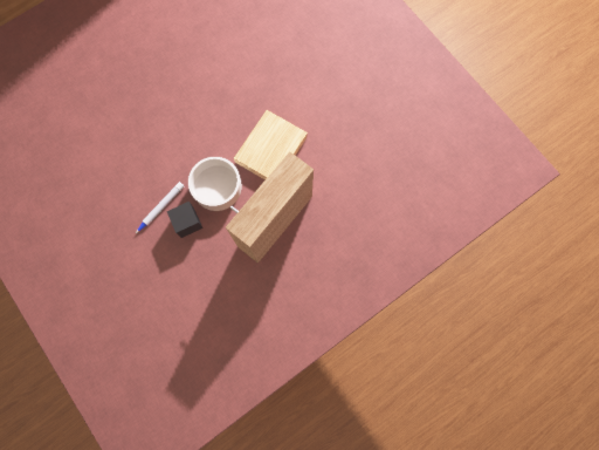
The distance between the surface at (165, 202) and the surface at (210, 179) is 108 millimeters.
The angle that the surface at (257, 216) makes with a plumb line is 90°.
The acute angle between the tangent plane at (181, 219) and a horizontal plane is 0°.
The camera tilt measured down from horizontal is 76°.
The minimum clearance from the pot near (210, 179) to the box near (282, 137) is 16 millimeters.
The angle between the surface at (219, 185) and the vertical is 90°.
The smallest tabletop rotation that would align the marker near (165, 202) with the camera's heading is 42°.
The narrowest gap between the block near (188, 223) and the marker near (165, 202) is 27 millimeters.
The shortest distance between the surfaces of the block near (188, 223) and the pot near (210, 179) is 14 millimeters.
